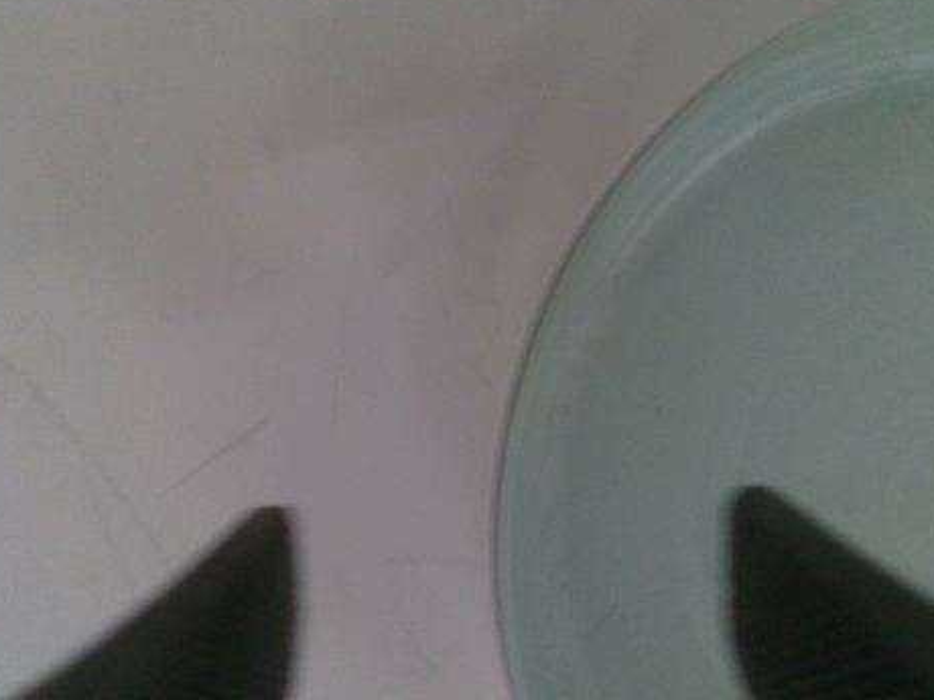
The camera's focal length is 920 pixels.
In the wrist-mounted camera's picture, how far above or below the tool's aim does the mint green bowl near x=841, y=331 appear? -> 5 millimeters up.
The mint green bowl sideways from the fingers: how far? -> 63 millimeters right.
Would a 30 millimeters advance of the TCP along its approach vector fall short of the mint green bowl? -> Yes.
